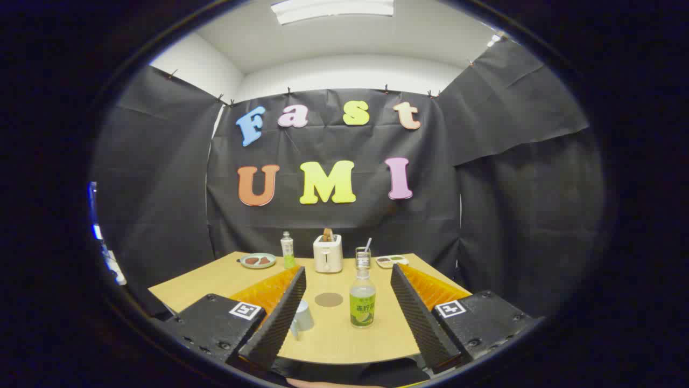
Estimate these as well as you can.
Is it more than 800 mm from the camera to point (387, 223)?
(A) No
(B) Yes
B
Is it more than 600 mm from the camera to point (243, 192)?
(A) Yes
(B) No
A
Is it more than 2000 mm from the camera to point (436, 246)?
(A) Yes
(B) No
B
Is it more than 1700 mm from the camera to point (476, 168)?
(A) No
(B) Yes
A
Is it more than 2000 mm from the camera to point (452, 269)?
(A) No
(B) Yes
A
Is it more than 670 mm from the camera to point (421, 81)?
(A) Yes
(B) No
A
